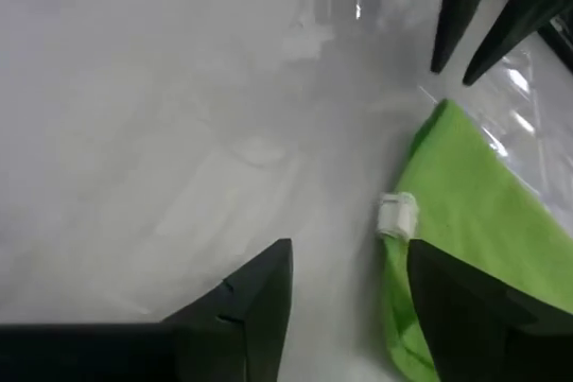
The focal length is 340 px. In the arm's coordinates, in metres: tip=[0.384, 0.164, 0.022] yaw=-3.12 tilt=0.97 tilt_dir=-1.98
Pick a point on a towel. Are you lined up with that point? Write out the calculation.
Towel: pixel (496, 212)
Spot straight below the gripper: (302, 272)
Gap right in the image ≈ 0.128 m
Gap up in the image ≈ 0.051 m
Image right, in the arm's axes = (cos(yaw), sin(yaw)) = (cos(-3.12), sin(-3.12)) = (-1.000, -0.022)
Image up, in the arm's axes = (-sin(yaw), cos(yaw)) = (0.022, -1.000)
Move = gap right × image right + gap up × image up = 0.128 × (-1.000, -0.022) + 0.051 × (0.022, -1.000) = (-0.127, -0.054) m
Target = tip + move = (0.384, 0.164) + (-0.127, -0.054) = (0.257, 0.110) m
Distance to move = √((-0.127)² + (-0.054)²) = 0.138 m
Lined up (within 0.02 m)? 0.138 ≥ 0.02, so no
